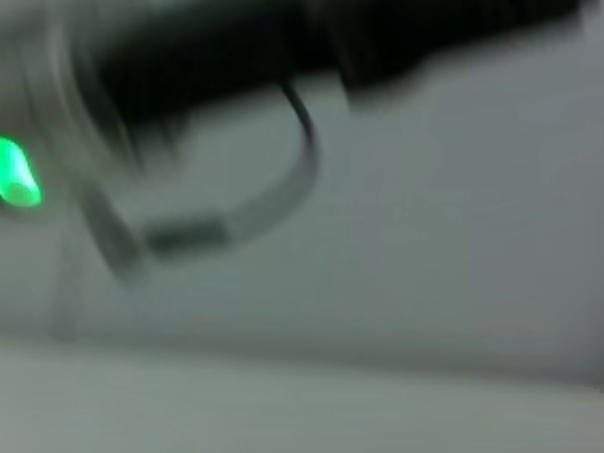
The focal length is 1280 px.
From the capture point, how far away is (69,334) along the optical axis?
0.71 metres

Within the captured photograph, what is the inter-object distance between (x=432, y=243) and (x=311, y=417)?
0.505 feet

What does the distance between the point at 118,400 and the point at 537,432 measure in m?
0.23

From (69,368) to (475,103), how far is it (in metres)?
0.27

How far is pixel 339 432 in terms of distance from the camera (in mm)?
643

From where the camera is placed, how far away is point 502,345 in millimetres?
788

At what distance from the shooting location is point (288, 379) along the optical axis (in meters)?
0.70

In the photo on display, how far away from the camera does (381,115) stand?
72.6 cm

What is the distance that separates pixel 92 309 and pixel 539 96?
279 mm

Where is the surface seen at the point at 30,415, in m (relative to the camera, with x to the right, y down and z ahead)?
(-0.125, 0.088, 0.586)

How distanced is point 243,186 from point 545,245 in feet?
0.61

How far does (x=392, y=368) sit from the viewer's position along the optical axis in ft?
2.47

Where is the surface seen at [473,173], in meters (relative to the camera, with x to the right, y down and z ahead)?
(0.098, -0.030, 0.749)

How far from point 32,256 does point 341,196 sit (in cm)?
17.7

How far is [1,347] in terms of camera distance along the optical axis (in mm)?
660

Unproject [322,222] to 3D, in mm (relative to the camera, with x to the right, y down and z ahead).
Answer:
(12, -2, 739)

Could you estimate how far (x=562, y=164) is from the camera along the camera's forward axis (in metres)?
0.76

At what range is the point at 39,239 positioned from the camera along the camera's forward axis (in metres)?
0.70
